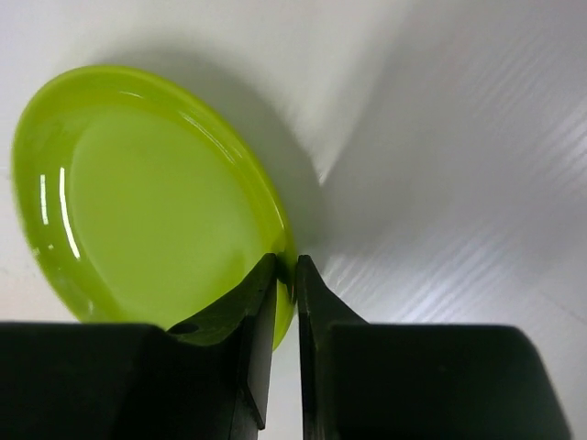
- From the camera's point of view, which is nearer: point (289, 363) or point (446, 137)?
1: point (446, 137) 2: point (289, 363)
- 1
- What is the depth value of point (242, 335)?
1: 11.7 centimeters 2: 30.7 centimeters 3: 7.2 centimeters 4: 19.0 centimeters
- 3
- i need the depth for point (430, 288)
1: 2.5 centimeters 2: 14.9 centimeters 3: 4.5 centimeters 4: 8.2 centimeters
- 2
- In this picture, how far from the camera is point (150, 150)?
1: 24.0 centimeters 2: 56.3 centimeters 3: 15.7 centimeters 4: 36.8 centimeters
- 3
- From where this photo was taken, how far away is point (274, 102)?
1: 13.9 centimeters 2: 30.2 centimeters
- 1
- How far off is point (166, 150) from whoever took this picture?
1: 5.1 centimeters 2: 8.8 centimeters 3: 15.4 centimeters 4: 26.8 centimeters
- 3
- Please determine how far apart point (150, 150) and point (166, 150) are.
- 0.9 centimeters
- Estimate how far point (289, 363) lies from point (430, 288) in the physical scene.
1: 16.1 centimeters 2: 4.2 centimeters 3: 31.7 centimeters 4: 8.2 centimeters
- 4
